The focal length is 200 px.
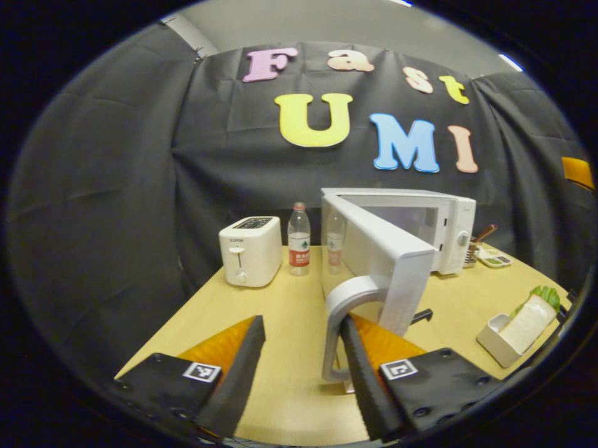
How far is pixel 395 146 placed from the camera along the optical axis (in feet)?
2.599

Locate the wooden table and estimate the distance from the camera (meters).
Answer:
(276, 311), 0.423 meters

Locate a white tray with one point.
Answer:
(491, 336)

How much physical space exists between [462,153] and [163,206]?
1.562 m

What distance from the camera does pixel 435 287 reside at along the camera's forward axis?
444mm

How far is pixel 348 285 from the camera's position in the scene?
13.1 centimetres

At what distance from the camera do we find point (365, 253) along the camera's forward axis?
14.8 cm

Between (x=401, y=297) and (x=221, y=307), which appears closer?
(x=401, y=297)

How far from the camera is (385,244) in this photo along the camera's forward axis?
0.382ft

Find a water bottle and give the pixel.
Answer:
(298, 239)

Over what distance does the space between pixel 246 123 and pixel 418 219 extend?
0.823 m

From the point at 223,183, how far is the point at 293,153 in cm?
33.5

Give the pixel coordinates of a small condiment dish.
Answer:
(495, 257)

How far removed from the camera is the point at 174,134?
0.734m

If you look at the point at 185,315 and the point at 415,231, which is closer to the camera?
the point at 185,315

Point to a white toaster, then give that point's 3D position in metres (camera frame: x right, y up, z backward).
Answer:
(250, 250), at (-0.126, -0.077, -0.498)

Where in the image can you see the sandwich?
[528,314]

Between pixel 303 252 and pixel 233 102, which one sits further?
pixel 233 102

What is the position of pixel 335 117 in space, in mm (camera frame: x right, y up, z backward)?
(163, 545, -770)

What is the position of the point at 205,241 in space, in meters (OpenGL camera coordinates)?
(-0.441, -0.093, -0.861)

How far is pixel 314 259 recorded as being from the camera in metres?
0.733

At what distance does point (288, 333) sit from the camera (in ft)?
1.127

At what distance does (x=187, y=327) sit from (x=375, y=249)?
17.05 inches
